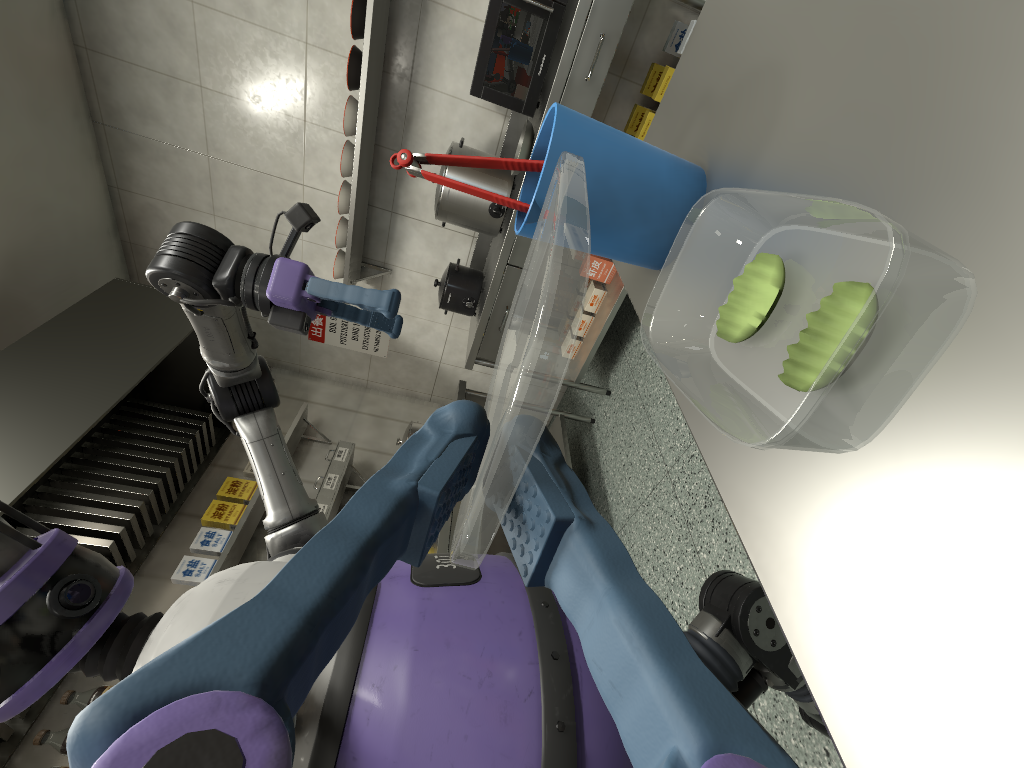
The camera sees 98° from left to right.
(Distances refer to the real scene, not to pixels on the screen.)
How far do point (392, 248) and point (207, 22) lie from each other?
3.788ft

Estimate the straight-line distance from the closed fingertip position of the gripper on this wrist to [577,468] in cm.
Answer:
254.0

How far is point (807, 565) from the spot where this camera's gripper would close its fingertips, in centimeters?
17.7

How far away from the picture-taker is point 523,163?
1.378 ft

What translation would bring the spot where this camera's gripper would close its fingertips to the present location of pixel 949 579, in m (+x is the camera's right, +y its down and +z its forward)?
(0.161, 0.049, 0.021)

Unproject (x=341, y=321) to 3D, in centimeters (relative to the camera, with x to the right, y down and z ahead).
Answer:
(-106.7, -39.1, 276.4)

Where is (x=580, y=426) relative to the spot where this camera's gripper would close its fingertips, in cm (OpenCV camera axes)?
(42.7, 24.1, 257.2)

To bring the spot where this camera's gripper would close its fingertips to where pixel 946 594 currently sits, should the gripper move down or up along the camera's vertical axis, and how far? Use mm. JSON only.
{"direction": "down", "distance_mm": 55}

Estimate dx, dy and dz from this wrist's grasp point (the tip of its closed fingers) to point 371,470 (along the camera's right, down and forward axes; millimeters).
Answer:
(-819, 490, 2464)

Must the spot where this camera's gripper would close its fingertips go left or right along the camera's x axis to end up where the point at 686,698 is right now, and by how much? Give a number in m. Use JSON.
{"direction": "right", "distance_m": 0.035}

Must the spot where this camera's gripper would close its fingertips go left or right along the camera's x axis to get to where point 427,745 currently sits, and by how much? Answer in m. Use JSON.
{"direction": "left", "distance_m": 0.061}

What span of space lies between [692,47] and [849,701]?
1.862ft

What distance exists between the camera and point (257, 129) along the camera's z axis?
2104mm

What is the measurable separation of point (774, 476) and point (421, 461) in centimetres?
21.4

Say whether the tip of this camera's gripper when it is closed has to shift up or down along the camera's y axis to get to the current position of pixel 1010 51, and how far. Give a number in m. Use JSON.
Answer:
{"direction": "up", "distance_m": 0.151}

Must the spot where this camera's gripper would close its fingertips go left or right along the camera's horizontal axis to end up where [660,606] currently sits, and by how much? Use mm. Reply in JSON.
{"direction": "right", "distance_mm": 36}

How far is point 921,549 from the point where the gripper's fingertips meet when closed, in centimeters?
16.9

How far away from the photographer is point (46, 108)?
1848mm

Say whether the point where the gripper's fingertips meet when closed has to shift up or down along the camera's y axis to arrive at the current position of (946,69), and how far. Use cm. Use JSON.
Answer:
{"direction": "up", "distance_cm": 16.0}

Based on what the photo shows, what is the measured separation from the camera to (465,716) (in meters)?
0.37
